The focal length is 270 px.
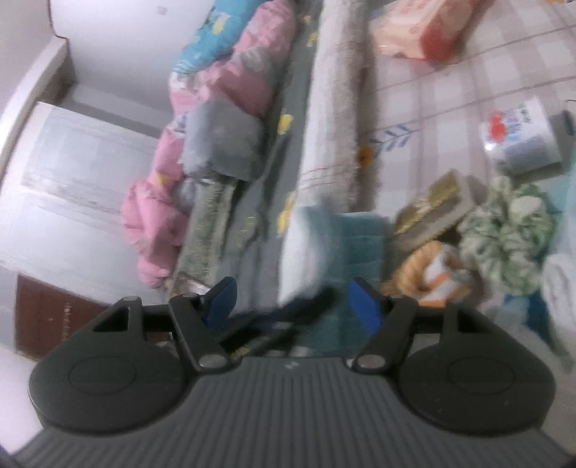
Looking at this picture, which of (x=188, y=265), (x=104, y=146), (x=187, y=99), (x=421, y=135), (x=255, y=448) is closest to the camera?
(x=255, y=448)

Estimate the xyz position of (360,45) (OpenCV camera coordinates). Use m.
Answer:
(0.117, -0.299, 0.377)

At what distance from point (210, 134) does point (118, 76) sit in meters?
3.11

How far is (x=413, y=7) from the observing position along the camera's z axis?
0.806 feet

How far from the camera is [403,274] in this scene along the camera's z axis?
206 mm

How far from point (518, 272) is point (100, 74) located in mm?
3795

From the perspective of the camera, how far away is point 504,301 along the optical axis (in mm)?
145

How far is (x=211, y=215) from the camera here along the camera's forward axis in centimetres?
61.0

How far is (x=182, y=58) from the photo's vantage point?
107.6cm

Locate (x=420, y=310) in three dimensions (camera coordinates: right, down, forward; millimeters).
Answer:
(43, 30, 79)

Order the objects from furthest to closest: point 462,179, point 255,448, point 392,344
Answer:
point 462,179, point 392,344, point 255,448

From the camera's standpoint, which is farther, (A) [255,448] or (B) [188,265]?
(B) [188,265]

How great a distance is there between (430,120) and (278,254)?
250 millimetres

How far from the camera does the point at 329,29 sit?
0.45 meters

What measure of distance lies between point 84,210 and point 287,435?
9.072 ft

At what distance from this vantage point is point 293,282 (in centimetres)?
29.5

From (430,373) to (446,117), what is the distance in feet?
0.93

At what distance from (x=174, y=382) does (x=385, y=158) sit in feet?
1.03

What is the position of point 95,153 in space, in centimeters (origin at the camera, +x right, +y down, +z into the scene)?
(-195.4, -66.4, 207.5)

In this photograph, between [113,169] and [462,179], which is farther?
[113,169]

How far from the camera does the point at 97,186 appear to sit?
206.4cm

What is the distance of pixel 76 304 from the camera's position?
1.75m

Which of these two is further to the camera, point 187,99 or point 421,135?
point 187,99
